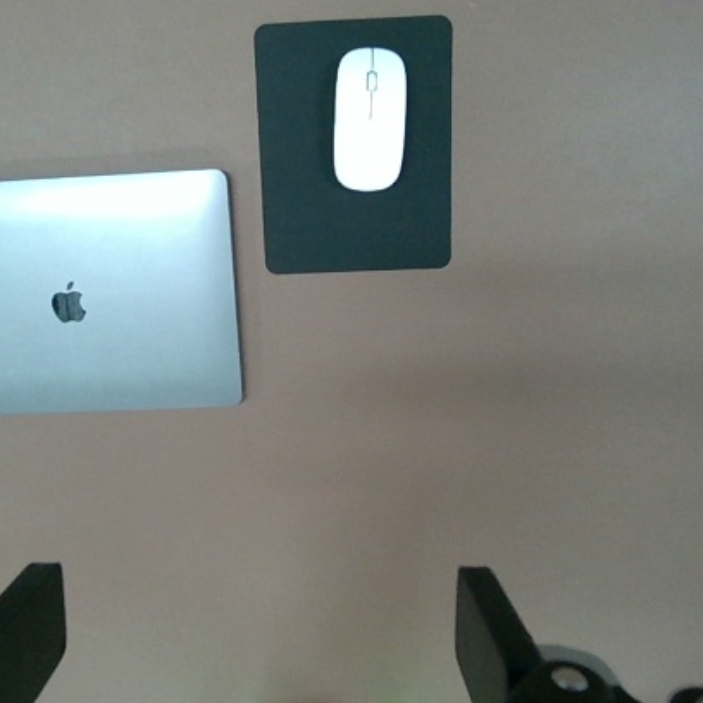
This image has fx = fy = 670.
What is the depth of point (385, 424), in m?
0.630
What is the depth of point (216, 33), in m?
0.555
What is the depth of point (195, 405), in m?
0.625
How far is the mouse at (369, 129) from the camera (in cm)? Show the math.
True size ≈ 11.4 cm
Opposite edges: (367, 192), (372, 47)
Size in the image = √((372 - 367)² + (192 - 47)²) = 145 px
Distance = focal length · true size / size in the image = 670 · 11.4 / 145 = 52.7 cm
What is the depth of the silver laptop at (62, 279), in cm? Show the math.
True size ≈ 21.1 cm
Opposite edges: (56, 180), (70, 410)
Size in the image = √((70 - 56)² + (410 - 180)²) = 230 px
Distance = focal length · true size / size in the image = 670 · 21.1 / 230 = 61.5 cm
